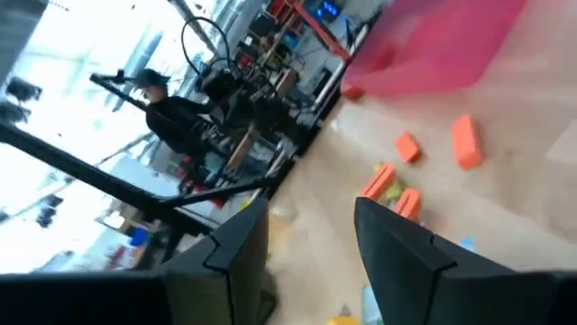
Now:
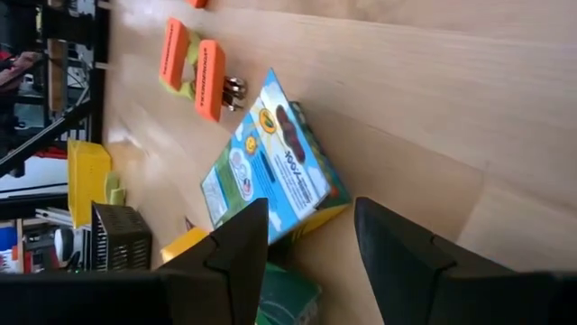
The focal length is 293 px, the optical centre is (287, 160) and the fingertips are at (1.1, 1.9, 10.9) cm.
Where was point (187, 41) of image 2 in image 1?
[391, 181]
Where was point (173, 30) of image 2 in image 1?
[385, 171]
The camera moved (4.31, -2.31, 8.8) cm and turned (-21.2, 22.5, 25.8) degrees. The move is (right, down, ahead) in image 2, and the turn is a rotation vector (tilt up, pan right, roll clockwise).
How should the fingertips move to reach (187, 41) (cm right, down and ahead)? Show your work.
Match in image 1: (391, 181)
Lens distortion: small
Without the rotation = (391, 181) rotated by (21.2, -22.5, -25.8) degrees = (251, 51)
Disparity in x = 251 - 187 = 64 px
Pixels from centre = 251 - 287 = -36 px
Depth = (focal length × move right - pixels from centre × move ahead) / disparity = (293 × 4.31 - (-36) × 8.8) / 64 = (1262.83 - (-316.8)) / 64 = 1579.63 / 64 = 24.7 cm
Right of the camera = (x - centre x) × depth / focal length = (187 - 287) × 24.7 / 293 = -8.4 cm
Down from the camera = (y - centre y) × depth / focal length = (41 - 160) × 24.7 / 293 = -10.0 cm
From the fingertips = (right, down, depth) - fingertips = (-8.4, -10.0, 24.7) - (1.1, 1.9, 10.9) = (-9.5, -11.9, 13.8) cm
Is that point where the fingertips would close? no
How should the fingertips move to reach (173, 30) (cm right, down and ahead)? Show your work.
Match in image 1: (385, 171)
Lens distortion: small
Without the rotation = (385, 171) rotated by (21.2, -22.5, -25.8) degrees = (241, 43)
Disparity in x = 241 - 173 = 68 px
Pixels from centre = 241 - 287 = -46 px
Depth = (focal length × move right - pixels from centre × move ahead) / disparity = (293 × 4.31 - (-46) × 8.8) / 68 = (1262.83 - (-404.8)) / 68 = 1667.63 / 68 = 24.5 cm
Right of the camera = (x - centre x) × depth / focal length = (173 - 287) × 24.5 / 293 = -9.5 cm
Down from the camera = (y - centre y) × depth / focal length = (30 - 160) × 24.5 / 293 = -10.9 cm
From the fingertips = (right, down, depth) - fingertips = (-9.5, -10.9, 24.5) - (1.1, 1.9, 10.9) = (-10.6, -12.8, 13.6) cm
Is that point where the fingertips would close? no
